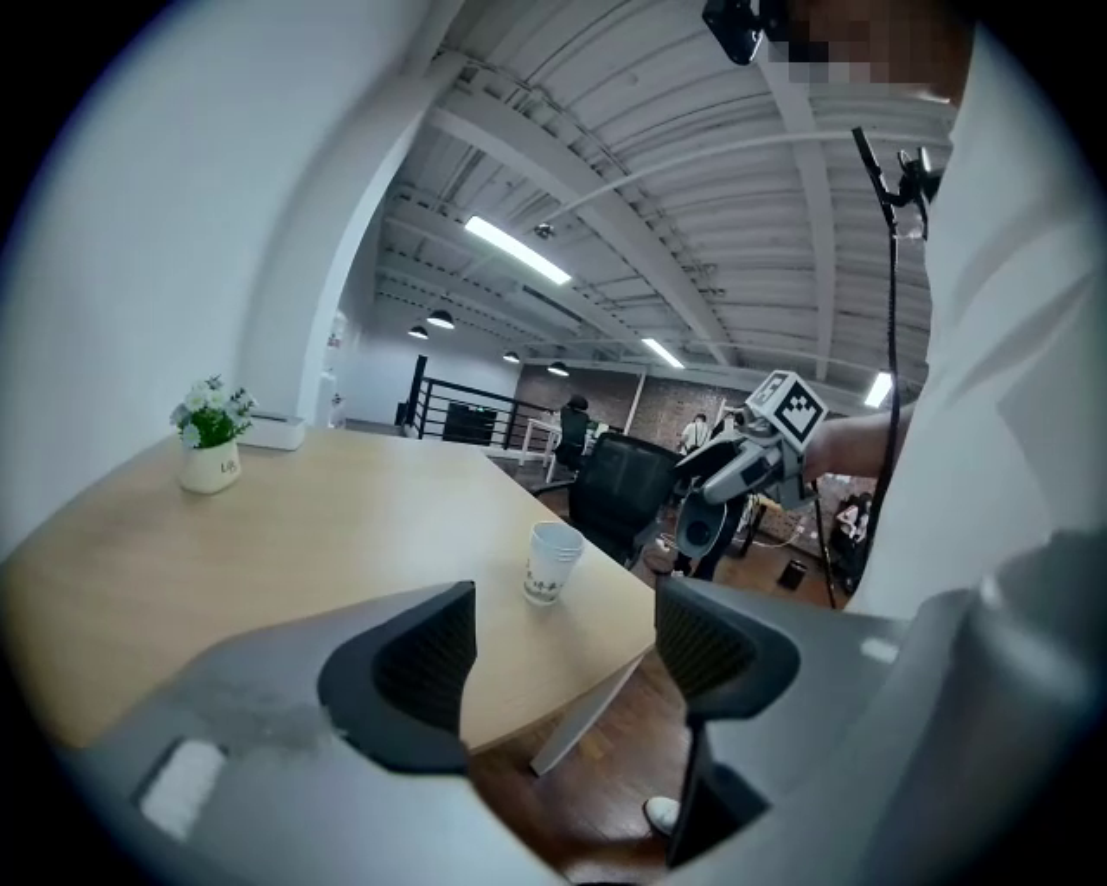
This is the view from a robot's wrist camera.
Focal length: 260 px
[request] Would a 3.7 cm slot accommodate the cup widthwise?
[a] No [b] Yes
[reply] [a] No
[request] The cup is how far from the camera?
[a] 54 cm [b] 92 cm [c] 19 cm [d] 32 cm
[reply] [d] 32 cm
